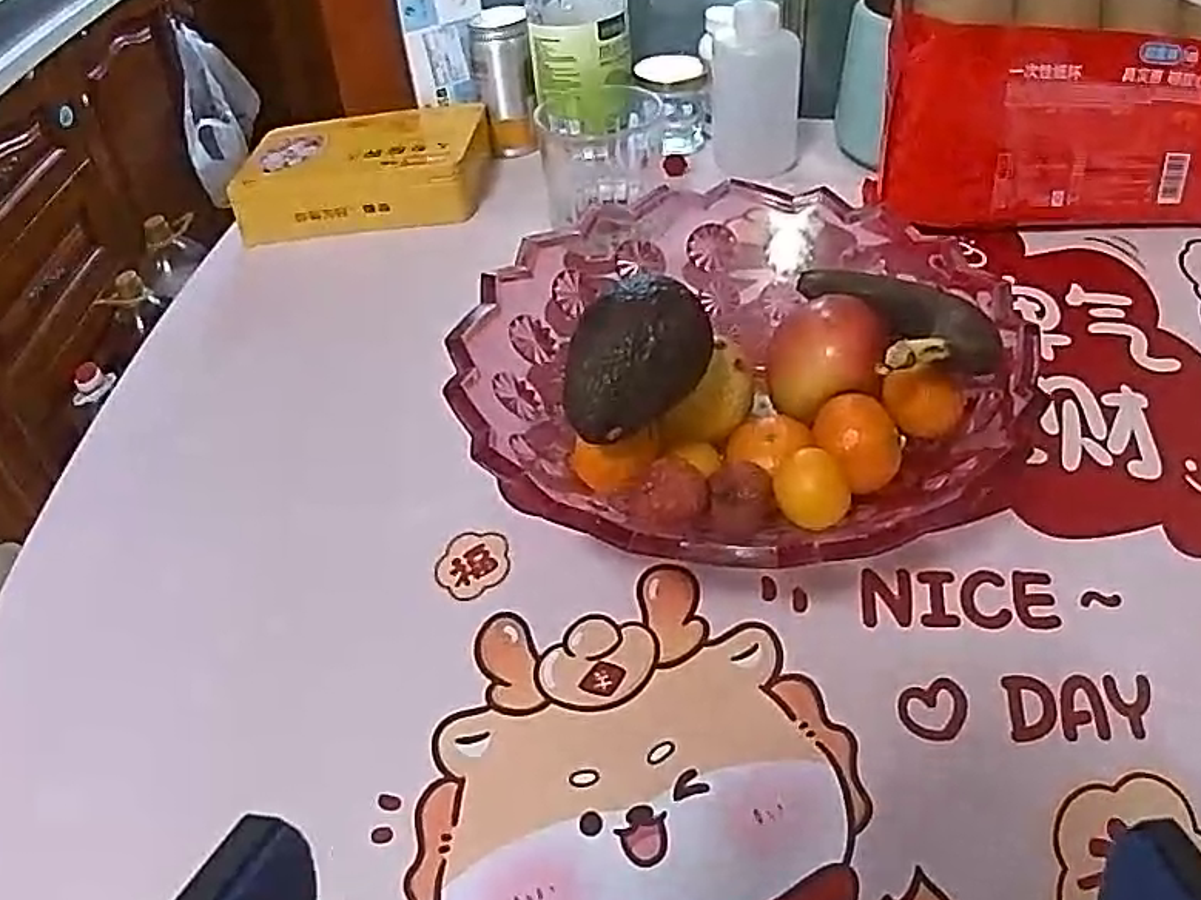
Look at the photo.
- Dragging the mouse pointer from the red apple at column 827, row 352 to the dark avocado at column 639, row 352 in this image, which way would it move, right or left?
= left
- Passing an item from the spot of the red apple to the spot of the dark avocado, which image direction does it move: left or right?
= left
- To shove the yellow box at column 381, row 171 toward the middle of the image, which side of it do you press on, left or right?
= left
